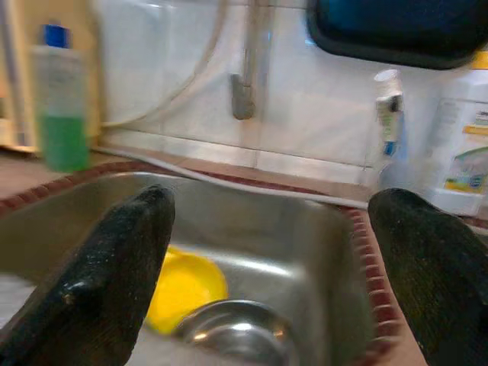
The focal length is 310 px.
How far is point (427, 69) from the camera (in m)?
0.47
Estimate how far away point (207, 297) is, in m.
0.42
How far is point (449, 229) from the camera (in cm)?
7.0
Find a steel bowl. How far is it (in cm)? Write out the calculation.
Location: (235, 329)
Endpoints: (192, 312), (295, 347)
Size in pixels = √((295 − 192)² + (347 − 312)²) = 109 px
Physical size ≈ 13.7 cm
Distance = focal length × physical size / size in pixels = 310 × 13.7 / 109 = 39.0 cm
